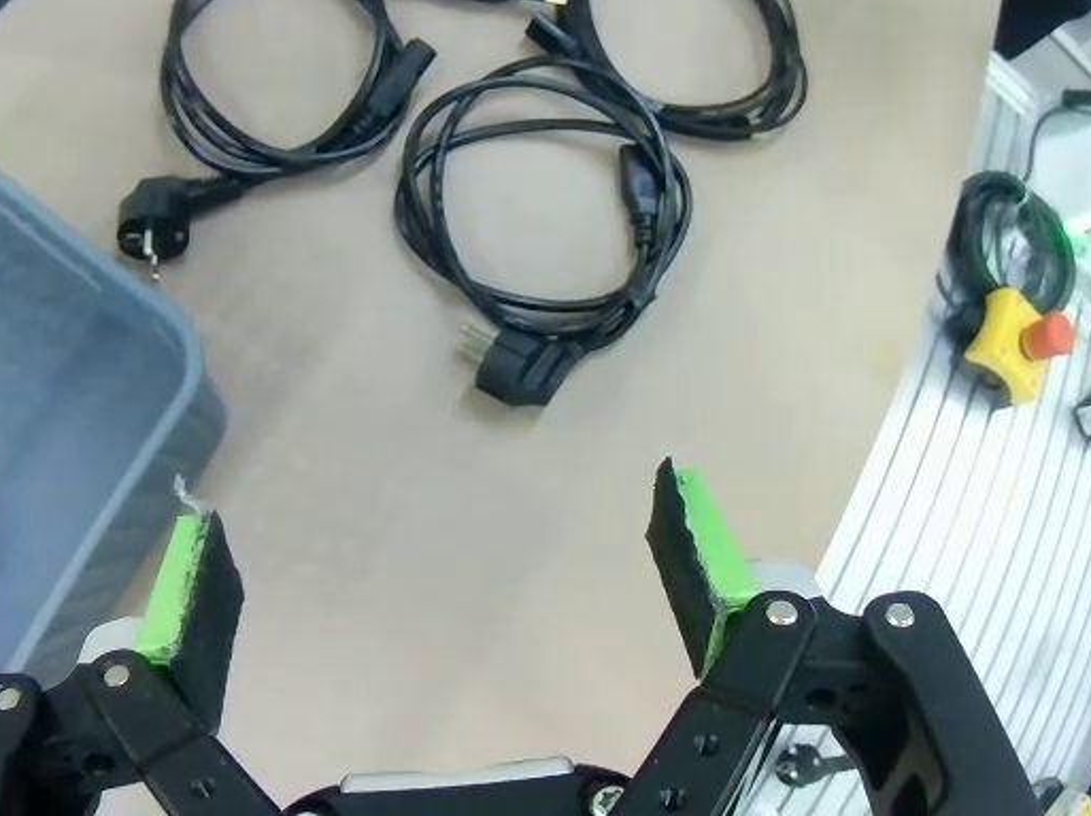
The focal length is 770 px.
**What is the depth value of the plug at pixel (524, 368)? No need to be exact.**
It's about 14 inches away.

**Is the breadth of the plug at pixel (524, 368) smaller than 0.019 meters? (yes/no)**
no

